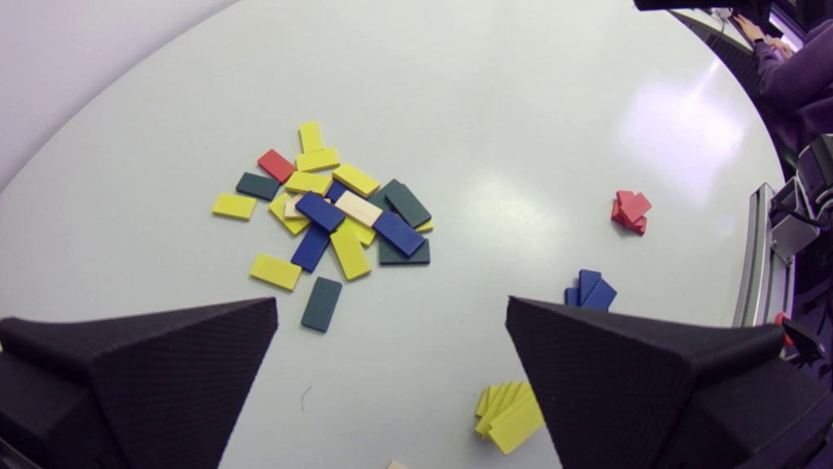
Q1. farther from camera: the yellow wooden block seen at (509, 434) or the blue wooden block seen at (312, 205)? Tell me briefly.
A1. The more distant is the blue wooden block.

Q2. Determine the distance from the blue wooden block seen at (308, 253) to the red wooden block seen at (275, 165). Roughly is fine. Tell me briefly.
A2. Around 10 cm.

